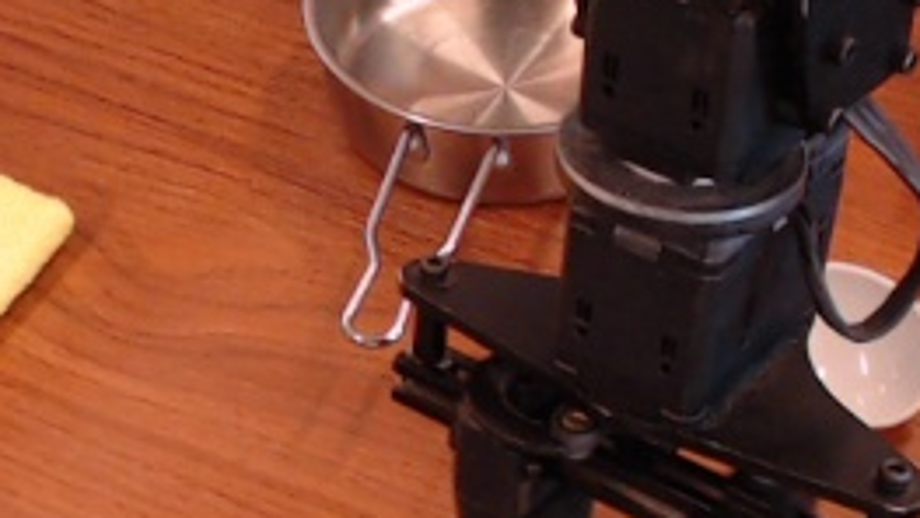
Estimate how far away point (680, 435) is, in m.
0.348
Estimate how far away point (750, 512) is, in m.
0.354
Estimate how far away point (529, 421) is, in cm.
37.6
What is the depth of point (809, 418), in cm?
35.3
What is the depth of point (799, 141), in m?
0.336
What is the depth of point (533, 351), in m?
0.363
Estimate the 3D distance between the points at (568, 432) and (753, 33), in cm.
9.5
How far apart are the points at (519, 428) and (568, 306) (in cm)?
3.3
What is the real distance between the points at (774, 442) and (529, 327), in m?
0.049
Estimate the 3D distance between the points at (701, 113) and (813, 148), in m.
0.034
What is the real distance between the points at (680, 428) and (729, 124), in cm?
5.8
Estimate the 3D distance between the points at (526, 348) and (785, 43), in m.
0.076
